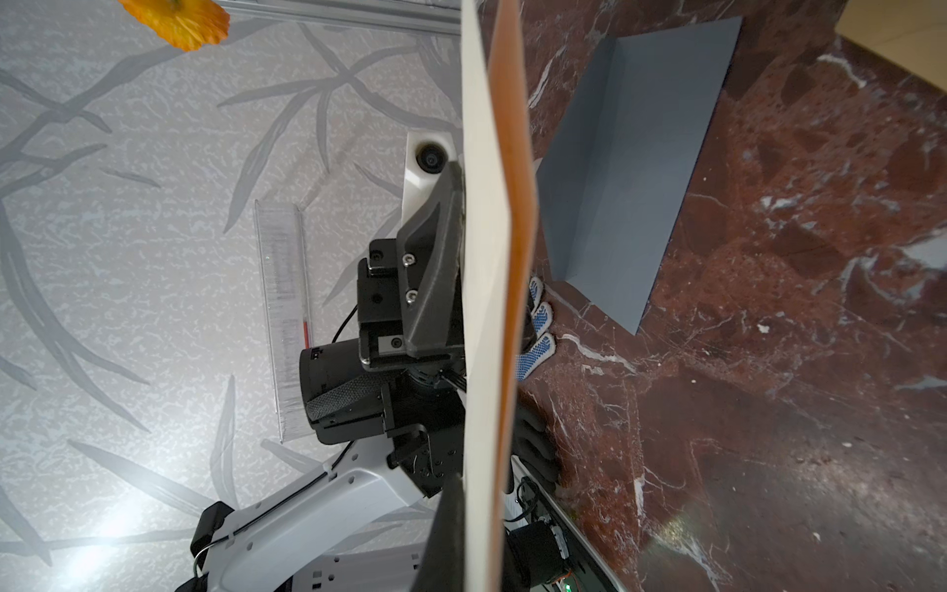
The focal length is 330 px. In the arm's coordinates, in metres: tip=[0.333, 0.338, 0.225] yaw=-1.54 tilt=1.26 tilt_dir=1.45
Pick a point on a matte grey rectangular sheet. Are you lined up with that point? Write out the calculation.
Matte grey rectangular sheet: pixel (640, 179)
Where the gripper would land if lowered vertically: (903, 368)
Offset right in the picture: about -0.170 m
Offset up in the picture: about 0.079 m
Picture right, in the arm's axes = (cos(yaw), sin(yaw)) = (cos(-1.54), sin(-1.54)) = (0.031, -1.000)
Picture up, in the arm's axes = (-sin(yaw), cos(yaw)) = (1.000, 0.031)
Move = offset right * picture right + offset up * picture up = -0.170 * (0.031, -1.000) + 0.079 * (1.000, 0.031) = (0.074, 0.172) m
Target = tip + move = (0.333, 0.338) + (0.074, 0.172) = (0.407, 0.510) m
Distance to move = sqrt(0.074^2 + 0.172^2) = 0.187 m
Lined up (within 0.02 m)? 0.187 >= 0.02, so no
